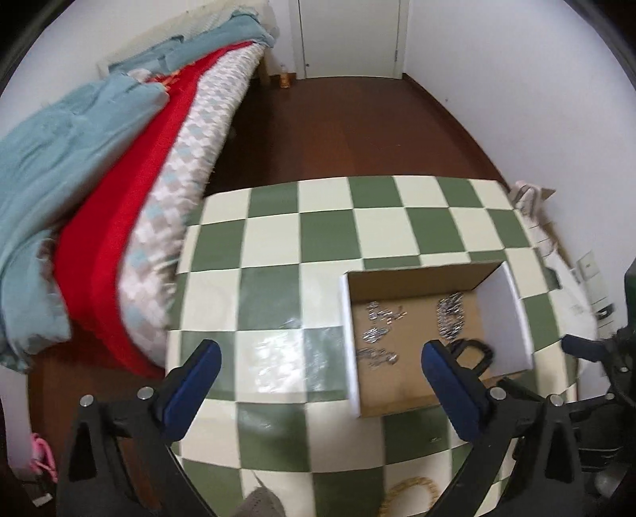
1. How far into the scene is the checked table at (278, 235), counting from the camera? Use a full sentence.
From the lens, the checked table at (278, 235) is about 299 mm away.
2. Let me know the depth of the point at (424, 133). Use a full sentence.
The range from the camera to the point at (424, 133) is 1119 mm.
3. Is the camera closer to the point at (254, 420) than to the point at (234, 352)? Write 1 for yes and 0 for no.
1
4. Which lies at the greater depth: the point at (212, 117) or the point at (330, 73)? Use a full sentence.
Of the pair the point at (212, 117) and the point at (330, 73), the one farther out is the point at (330, 73).
